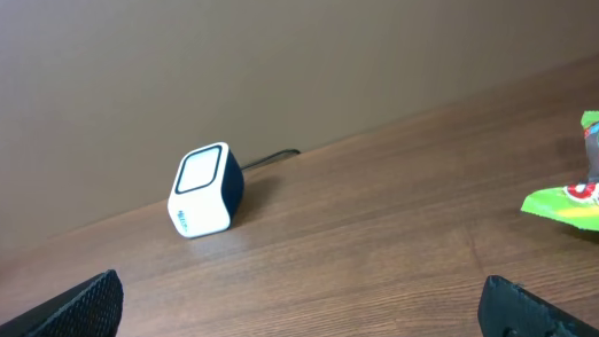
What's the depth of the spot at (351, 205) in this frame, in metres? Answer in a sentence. In this image, the depth of the spot at (351, 205) is roughly 0.454 m.
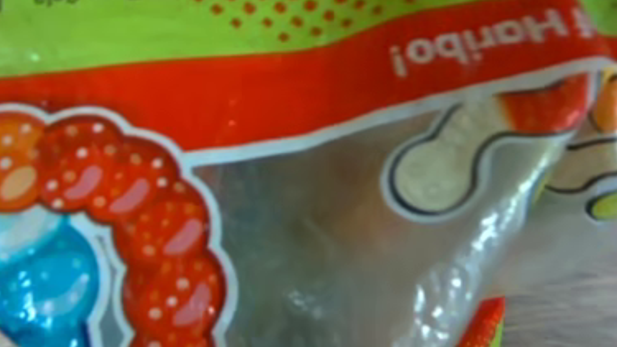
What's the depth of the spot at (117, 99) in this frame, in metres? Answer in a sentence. In this image, the depth of the spot at (117, 99) is roughly 0.078 m.
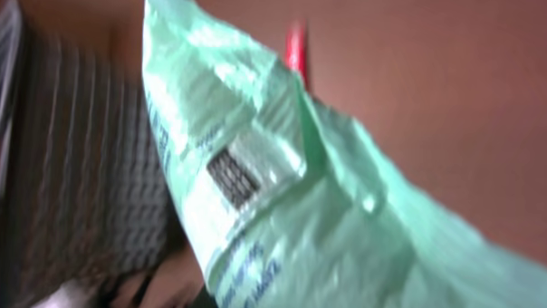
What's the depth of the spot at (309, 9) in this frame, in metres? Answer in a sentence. In this image, the depth of the spot at (309, 9) is roughly 0.412 m.
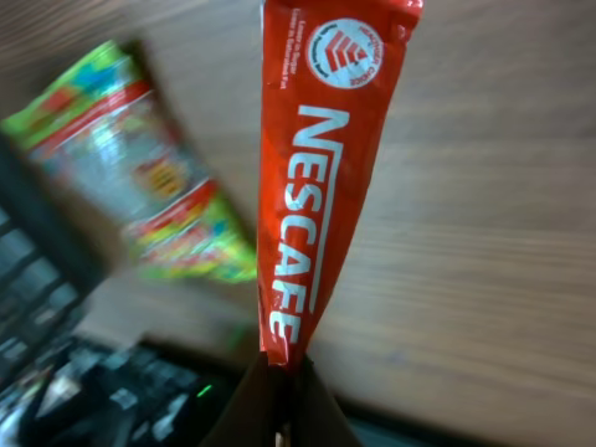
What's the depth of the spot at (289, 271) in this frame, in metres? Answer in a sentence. In this image, the depth of the spot at (289, 271) is roughly 0.077 m.
